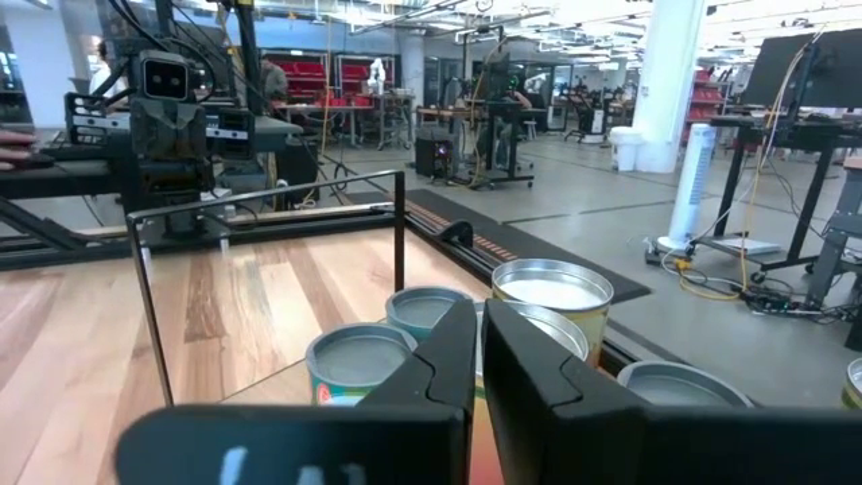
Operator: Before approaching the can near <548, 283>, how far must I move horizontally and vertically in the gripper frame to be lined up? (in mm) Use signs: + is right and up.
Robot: (55, -53)
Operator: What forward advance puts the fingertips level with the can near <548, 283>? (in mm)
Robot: 132
